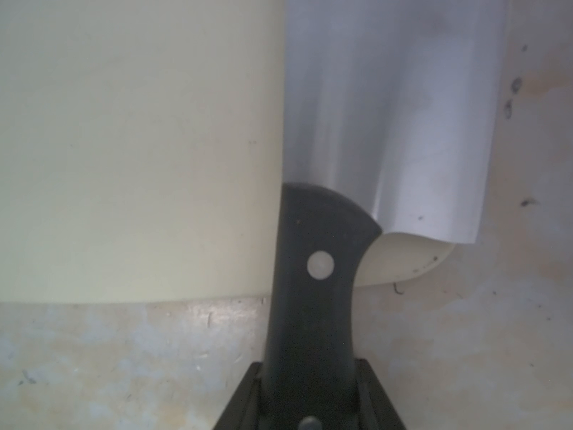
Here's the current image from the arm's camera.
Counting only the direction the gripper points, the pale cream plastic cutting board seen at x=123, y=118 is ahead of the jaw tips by 27mm.
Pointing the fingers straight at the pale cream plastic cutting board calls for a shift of 65mm to the left and 80mm up.
